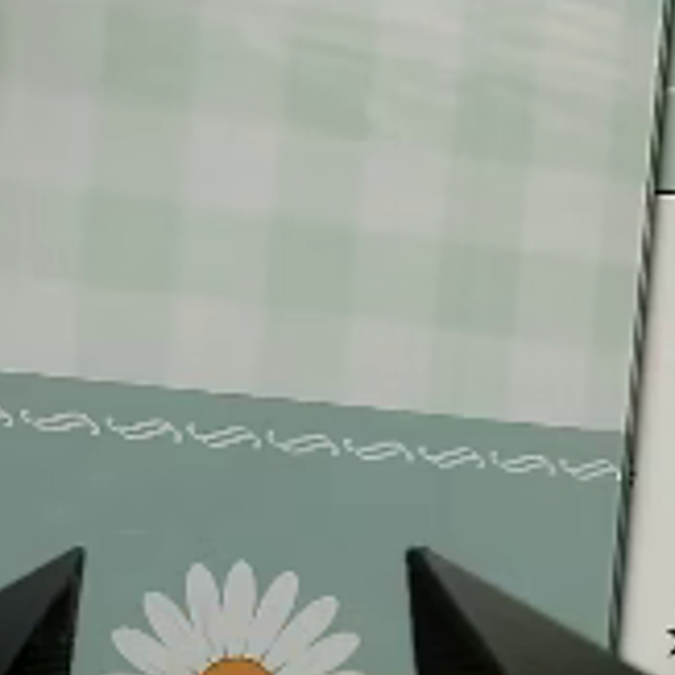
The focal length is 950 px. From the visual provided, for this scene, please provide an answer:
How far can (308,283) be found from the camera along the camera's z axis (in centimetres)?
42.9

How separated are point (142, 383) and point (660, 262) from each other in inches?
10.17

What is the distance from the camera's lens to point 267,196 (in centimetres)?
42.6

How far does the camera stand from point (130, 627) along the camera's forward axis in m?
0.39

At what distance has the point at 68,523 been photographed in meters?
0.39

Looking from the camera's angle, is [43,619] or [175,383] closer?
[43,619]

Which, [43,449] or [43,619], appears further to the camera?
[43,449]

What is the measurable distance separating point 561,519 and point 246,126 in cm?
23.4

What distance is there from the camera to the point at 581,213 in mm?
472

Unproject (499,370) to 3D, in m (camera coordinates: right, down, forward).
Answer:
(0.075, 0.016, 0.454)

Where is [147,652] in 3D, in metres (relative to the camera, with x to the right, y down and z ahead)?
(-0.081, 0.135, 0.395)

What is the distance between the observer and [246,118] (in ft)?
1.40

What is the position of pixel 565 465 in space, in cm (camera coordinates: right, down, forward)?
(10.7, 6.1, 46.1)

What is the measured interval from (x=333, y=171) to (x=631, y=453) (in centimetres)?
19.7

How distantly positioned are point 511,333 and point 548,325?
20mm

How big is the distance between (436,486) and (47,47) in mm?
258

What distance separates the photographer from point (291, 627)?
0.41 metres

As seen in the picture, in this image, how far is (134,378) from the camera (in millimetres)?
402

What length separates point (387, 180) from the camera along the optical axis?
1.455 ft

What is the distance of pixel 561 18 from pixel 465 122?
7.1cm
